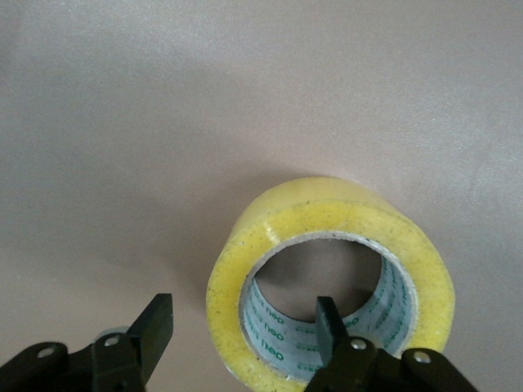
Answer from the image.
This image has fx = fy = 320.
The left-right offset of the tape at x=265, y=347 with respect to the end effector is 1 cm right.
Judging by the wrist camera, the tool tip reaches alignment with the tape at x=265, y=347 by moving down.
